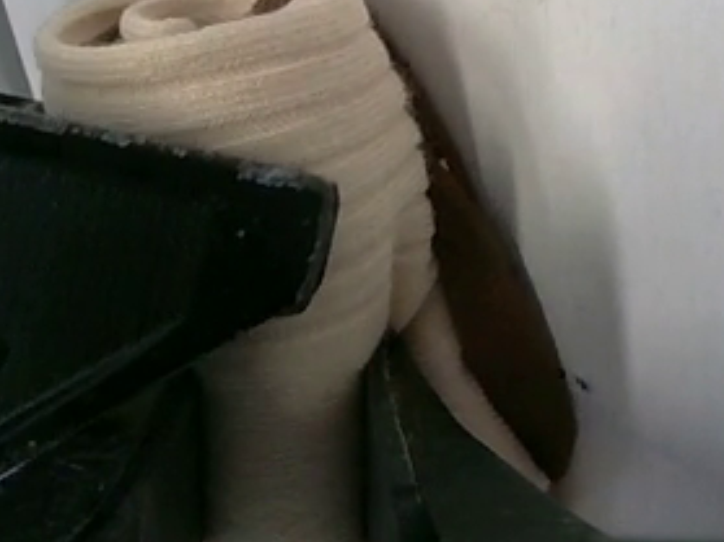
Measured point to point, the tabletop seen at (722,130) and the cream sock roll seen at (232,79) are 0.05 m apart.
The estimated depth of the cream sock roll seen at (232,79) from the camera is 0.11 m.
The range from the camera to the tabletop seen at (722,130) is 0.10 m.
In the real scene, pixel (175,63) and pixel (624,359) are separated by 0.06 m, point to point.
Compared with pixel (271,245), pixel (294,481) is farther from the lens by 0.03 m.
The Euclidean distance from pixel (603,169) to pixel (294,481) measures 0.05 m.
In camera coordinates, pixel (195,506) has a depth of 0.12 m.
